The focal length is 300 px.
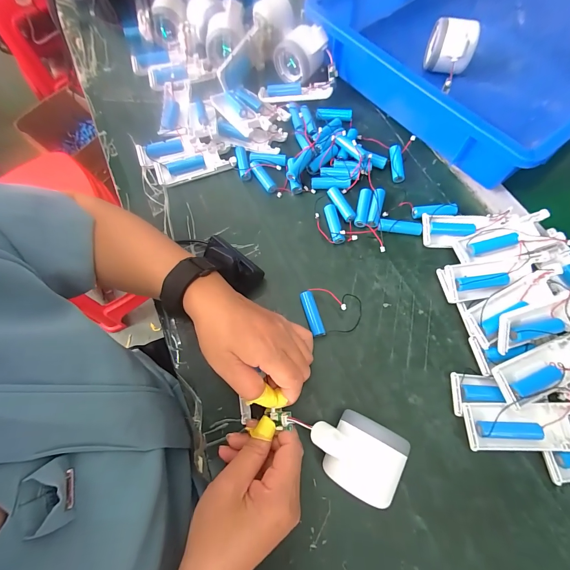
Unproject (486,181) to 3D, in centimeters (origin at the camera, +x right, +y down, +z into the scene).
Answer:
(24.2, -12.5, 36.2)

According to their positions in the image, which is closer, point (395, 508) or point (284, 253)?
point (395, 508)

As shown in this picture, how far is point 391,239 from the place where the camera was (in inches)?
14.21

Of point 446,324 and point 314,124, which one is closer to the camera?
point 446,324

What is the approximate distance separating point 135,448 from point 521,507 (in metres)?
0.34

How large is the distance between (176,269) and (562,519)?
40.0cm

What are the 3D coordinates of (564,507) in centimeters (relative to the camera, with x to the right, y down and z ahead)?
(24.3, 19.3, 26.1)

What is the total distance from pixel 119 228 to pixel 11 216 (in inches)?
3.23

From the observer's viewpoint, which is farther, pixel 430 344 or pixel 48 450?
pixel 430 344

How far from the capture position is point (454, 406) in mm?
288

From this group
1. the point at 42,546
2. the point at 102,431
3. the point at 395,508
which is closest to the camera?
the point at 42,546

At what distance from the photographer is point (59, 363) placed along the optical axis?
0.23 m

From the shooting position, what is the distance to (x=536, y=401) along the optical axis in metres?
0.28

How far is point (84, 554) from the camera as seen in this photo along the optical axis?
0.664 ft

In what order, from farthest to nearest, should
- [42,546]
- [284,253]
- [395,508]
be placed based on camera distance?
[284,253] → [395,508] → [42,546]

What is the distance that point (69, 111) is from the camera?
1186 millimetres

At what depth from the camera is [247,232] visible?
0.37 meters

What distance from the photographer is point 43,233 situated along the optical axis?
259 mm

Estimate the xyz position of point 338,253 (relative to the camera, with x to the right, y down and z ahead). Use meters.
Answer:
(0.064, -0.037, 0.357)

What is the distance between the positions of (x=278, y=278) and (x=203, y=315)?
11.7 cm

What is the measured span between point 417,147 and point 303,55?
0.657 ft

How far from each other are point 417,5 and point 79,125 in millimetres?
1287

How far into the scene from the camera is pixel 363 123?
420mm
